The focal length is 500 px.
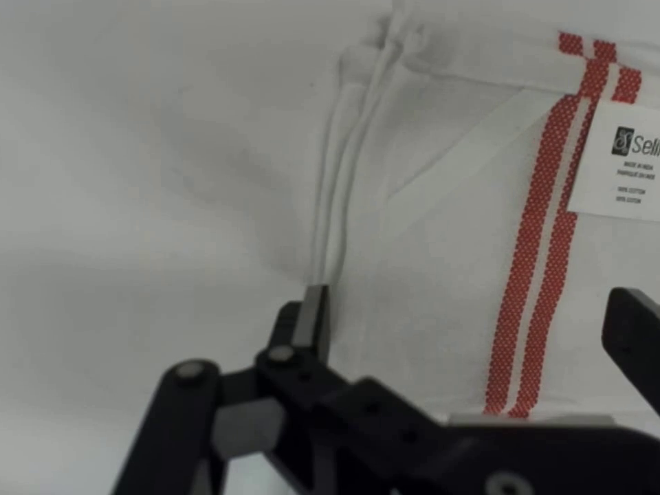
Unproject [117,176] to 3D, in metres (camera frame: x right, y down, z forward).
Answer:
(-0.060, -0.020, 0.150)

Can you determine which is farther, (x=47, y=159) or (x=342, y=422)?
(x=47, y=159)

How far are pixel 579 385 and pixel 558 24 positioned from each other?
143 millimetres

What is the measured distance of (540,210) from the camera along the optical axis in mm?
181

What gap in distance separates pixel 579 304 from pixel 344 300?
0.098 m

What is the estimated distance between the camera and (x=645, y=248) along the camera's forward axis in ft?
0.641

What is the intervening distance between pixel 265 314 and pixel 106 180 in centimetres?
6.2

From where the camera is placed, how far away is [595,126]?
17.6 centimetres

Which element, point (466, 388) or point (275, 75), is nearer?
point (275, 75)

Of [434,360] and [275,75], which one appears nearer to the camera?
[275,75]

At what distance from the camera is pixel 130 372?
166 mm

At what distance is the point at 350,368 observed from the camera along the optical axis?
0.593 feet

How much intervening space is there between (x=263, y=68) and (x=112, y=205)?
0.195ft

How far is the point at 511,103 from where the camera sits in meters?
0.167

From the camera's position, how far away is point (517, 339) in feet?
0.633

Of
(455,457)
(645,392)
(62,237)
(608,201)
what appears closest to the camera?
(455,457)

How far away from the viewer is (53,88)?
0.142 metres

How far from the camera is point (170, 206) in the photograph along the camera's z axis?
0.155 m

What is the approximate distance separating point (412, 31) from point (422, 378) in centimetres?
12.2

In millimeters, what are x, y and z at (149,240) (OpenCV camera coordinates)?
(-54, -2, 157)

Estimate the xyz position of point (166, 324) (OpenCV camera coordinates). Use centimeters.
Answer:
(-5.1, 2.4, 16.4)

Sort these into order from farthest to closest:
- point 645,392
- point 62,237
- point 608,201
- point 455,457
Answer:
point 608,201, point 62,237, point 645,392, point 455,457

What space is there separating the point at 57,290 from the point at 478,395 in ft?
0.497
